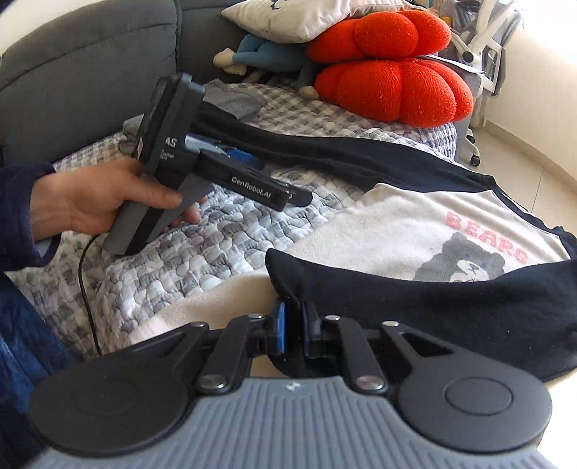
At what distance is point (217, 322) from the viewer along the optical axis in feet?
0.547

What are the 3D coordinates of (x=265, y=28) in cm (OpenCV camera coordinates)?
(-6.1, -49.7, 48.4)

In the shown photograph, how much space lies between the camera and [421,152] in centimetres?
34.5

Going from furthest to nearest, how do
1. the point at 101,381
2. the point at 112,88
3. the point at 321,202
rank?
the point at 112,88 → the point at 321,202 → the point at 101,381

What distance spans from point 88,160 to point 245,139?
387mm

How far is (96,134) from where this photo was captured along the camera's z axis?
49.5 cm

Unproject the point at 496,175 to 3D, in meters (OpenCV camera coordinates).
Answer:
(1.121, -0.350, 1.120)

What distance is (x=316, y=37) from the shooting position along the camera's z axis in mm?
451

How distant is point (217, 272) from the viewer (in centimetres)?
21.6

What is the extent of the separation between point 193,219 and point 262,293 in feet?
0.425

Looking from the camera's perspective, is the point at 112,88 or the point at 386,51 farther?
the point at 112,88

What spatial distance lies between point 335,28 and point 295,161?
0.365 metres

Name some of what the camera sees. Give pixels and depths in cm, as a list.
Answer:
- quilt-covered sofa (202,253): 22.9 cm
- raglan bear shirt (397,220): 25.4 cm

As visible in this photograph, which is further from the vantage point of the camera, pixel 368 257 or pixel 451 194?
pixel 451 194

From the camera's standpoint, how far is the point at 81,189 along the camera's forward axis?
16.9 centimetres

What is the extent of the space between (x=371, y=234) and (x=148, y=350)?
21.4cm

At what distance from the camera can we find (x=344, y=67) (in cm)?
46.7

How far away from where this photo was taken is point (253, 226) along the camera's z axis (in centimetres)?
25.4
